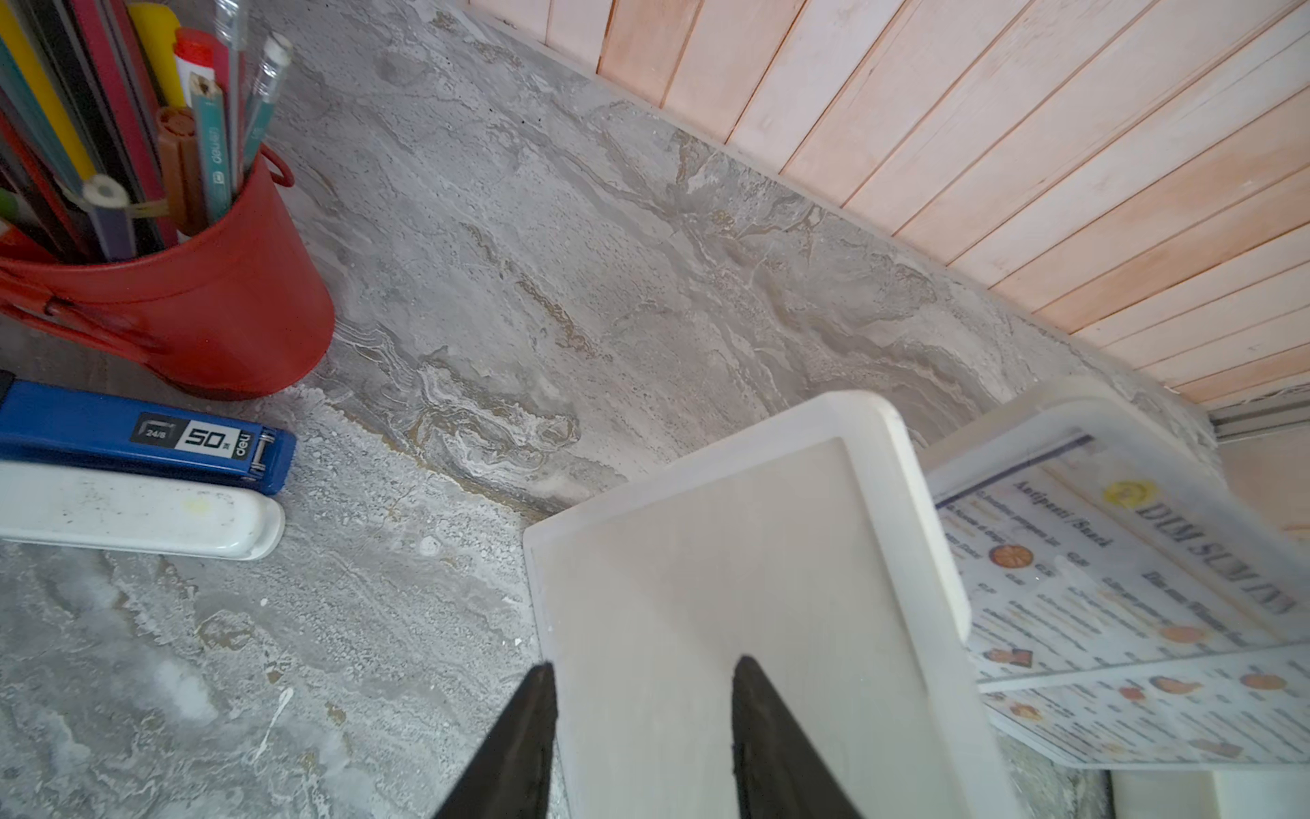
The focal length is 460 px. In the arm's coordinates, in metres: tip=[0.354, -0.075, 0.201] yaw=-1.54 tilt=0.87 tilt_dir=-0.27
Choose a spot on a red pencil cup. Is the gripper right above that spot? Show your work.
Red pencil cup: pixel (215, 311)
Going straight down, the gripper lands at: (537, 628)
Error right in the picture ≈ -0.144 m
Error up in the picture ≈ 0.117 m
Picture right, in the arm's axes = (cos(yaw), sin(yaw)) = (cos(-1.54), sin(-1.54)) = (0.031, -1.000)
Picture up, in the arm's axes = (-sin(yaw), cos(yaw)) = (1.000, 0.031)
Move = error right · picture right + error up · picture up = -0.144 · (0.031, -1.000) + 0.117 · (1.000, 0.031) = (0.113, 0.148) m
New position = tip + move = (0.354, -0.075) + (0.113, 0.148) = (0.467, 0.073) m
Distance to move = √(0.113² + 0.148²) = 0.186 m
Lined up (within 0.02 m)? 0.186 ≥ 0.02, so no
